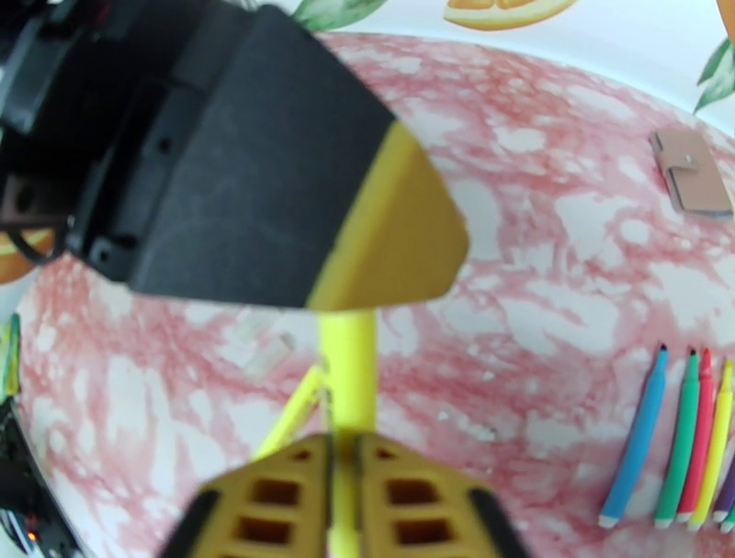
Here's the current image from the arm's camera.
Work out how far the yellow pen @ (347, 368) is from the camera's viewpoint.
A) 17.5 centimetres
B) 8.5 centimetres

B)

Compute the depth of the spot at (637, 454) in camera coordinates.
A) 15.0 centimetres
B) 53.1 centimetres
C) 22.9 centimetres
D) 34.9 centimetres

A)

How far into the scene is the spot at (450, 221), counting from the camera?
A) 15.7 centimetres
B) 33.6 centimetres
C) 7.4 centimetres
D) 71.8 centimetres

C)

farther from camera: the spot at (579, 13) than the spot at (548, 290)?
A) Yes
B) No

A)

farther from camera: the spot at (577, 206) than the spot at (399, 221)?
A) No
B) Yes

B)

How far away does the spot at (608, 453) sit from the point where this was shot?
A) 79.0 centimetres
B) 16.6 centimetres
C) 36.3 centimetres
D) 172.3 centimetres

B)

